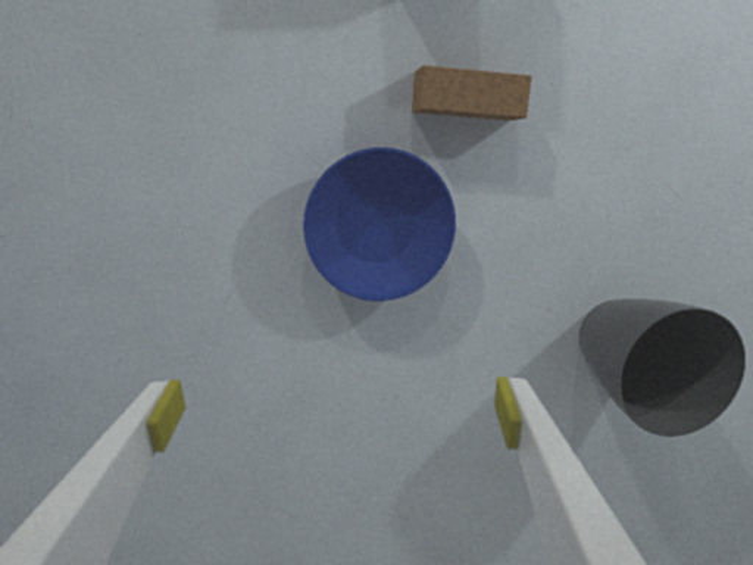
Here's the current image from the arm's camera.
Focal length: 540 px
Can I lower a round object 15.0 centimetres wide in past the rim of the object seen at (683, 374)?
Nope.
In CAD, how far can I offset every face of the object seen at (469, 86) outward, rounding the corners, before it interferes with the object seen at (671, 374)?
15.9 centimetres.
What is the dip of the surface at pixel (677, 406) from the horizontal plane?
82 degrees.
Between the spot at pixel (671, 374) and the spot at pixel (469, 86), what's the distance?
27.9 centimetres.
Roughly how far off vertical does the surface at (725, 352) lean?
6 degrees.
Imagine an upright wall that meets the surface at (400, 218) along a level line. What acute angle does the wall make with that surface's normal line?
0 degrees.
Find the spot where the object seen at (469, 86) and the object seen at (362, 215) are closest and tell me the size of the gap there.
2.9 centimetres.
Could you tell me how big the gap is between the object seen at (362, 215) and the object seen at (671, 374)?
13.0 centimetres.
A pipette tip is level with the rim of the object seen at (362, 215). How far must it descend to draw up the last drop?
2.4 centimetres.
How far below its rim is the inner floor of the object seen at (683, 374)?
8.7 centimetres.
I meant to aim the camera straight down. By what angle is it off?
15 degrees.
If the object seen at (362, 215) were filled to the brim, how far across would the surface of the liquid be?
10.6 centimetres.
